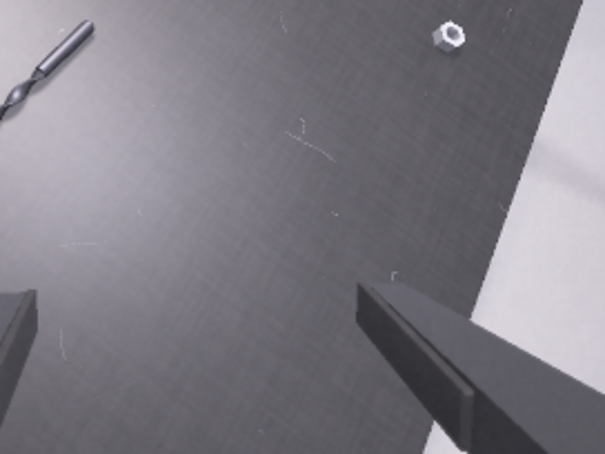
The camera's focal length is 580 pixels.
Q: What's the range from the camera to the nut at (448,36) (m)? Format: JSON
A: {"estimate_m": 0.323}
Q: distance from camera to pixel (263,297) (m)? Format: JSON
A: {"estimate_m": 0.242}
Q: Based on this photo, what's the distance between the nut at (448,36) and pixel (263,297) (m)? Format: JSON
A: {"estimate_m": 0.178}
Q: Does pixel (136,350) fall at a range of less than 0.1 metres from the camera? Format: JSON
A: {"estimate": false}
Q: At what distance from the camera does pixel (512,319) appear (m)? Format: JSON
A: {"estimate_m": 1.445}
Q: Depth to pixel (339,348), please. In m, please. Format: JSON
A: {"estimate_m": 0.253}
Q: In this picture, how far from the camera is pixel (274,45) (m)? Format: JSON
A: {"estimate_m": 0.271}
